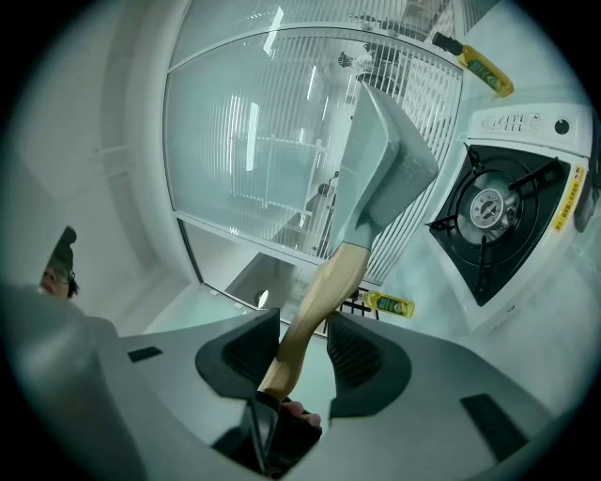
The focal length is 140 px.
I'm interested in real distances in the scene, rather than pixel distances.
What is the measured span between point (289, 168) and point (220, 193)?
447 millimetres

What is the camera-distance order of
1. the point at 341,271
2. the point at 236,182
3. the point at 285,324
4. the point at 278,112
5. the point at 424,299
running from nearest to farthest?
the point at 341,271
the point at 424,299
the point at 278,112
the point at 236,182
the point at 285,324

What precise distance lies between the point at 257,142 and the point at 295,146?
17.7 centimetres

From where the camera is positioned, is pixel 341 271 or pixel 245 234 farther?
pixel 245 234

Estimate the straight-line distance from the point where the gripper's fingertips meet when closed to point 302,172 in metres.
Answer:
0.580

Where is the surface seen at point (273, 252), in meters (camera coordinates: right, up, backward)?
(-0.163, -0.064, -0.801)

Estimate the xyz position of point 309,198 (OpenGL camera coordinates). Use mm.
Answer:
(33, 192, -624)

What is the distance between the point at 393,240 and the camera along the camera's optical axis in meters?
0.578

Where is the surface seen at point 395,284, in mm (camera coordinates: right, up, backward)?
(387, -178, -513)

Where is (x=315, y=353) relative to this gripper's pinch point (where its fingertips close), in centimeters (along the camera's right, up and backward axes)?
(13.3, -104.7, -106.8)

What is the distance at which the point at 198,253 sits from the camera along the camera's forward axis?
1292 millimetres

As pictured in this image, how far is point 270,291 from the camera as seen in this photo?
3416 mm

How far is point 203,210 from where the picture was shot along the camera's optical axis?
832 millimetres

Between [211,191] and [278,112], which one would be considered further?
[211,191]

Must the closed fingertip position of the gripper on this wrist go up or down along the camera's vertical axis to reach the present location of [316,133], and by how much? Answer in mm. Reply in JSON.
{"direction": "up", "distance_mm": 468}

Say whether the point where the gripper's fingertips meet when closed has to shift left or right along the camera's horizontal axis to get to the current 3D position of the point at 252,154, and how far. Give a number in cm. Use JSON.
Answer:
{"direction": "left", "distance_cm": 22.4}

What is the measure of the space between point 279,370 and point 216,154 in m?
0.876

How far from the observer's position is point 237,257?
1917mm

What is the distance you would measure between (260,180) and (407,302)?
0.750m

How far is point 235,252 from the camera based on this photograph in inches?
75.18

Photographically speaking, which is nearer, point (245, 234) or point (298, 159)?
point (298, 159)

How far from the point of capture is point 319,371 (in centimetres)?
104.5

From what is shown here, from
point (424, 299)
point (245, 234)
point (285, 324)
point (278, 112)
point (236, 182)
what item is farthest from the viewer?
point (285, 324)

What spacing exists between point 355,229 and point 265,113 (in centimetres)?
66.9

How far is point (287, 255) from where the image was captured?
2.586 ft

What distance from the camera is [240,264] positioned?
191.6 cm

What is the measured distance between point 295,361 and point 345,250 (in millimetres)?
100
